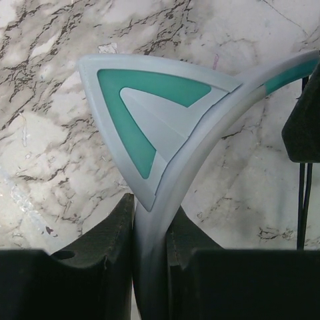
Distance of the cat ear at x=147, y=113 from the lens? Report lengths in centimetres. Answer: 9.1 centimetres
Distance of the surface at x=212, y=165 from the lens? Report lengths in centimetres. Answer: 18.1 centimetres
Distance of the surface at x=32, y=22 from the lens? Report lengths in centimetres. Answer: 17.1 centimetres
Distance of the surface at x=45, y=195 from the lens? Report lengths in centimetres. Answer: 17.4 centimetres
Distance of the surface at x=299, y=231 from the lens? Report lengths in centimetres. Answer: 18.6 centimetres
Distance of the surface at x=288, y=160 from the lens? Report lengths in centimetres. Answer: 18.4 centimetres
